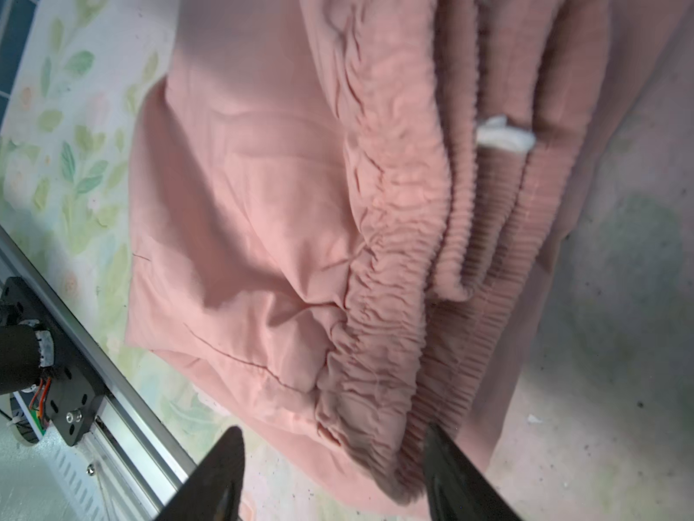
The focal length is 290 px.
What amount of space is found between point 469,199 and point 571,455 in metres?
0.139

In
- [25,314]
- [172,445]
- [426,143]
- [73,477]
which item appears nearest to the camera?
[426,143]

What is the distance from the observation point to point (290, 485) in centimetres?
19.8

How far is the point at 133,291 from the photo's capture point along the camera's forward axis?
0.620ft

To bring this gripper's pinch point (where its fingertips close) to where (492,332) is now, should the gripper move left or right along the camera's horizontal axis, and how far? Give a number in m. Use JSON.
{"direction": "right", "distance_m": 0.066}

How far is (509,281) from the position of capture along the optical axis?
0.409 ft

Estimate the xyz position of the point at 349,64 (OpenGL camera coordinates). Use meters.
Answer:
(0.001, 0.065, -0.107)

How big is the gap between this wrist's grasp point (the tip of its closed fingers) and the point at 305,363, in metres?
0.033

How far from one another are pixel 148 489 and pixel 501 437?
0.936 ft

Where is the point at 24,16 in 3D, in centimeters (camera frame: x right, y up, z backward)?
(-43.3, 30.6, -37.7)

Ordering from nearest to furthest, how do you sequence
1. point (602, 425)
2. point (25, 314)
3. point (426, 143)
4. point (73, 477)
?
point (426, 143) → point (602, 425) → point (73, 477) → point (25, 314)

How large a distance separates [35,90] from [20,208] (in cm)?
13.3

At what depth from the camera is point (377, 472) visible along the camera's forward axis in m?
0.105

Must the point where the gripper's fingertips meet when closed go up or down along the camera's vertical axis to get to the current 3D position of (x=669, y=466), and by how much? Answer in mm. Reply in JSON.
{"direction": "down", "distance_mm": 34}

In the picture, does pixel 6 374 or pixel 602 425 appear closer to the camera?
pixel 602 425

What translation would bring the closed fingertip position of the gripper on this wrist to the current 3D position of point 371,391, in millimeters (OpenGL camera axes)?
(16, 7, -17)

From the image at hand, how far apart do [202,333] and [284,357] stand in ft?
0.169

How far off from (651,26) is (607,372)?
5.90 inches

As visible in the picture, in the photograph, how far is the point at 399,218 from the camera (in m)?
0.109

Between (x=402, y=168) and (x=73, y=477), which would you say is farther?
(x=73, y=477)

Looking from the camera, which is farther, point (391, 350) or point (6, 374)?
point (6, 374)

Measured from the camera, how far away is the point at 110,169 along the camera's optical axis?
0.923 feet

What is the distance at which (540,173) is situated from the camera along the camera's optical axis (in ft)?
0.401

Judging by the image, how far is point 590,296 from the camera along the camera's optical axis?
154 millimetres

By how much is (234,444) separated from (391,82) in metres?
0.118

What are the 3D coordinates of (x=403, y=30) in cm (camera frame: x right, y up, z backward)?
(1.7, 6.5, -9.2)

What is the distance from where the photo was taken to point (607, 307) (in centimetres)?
15.2
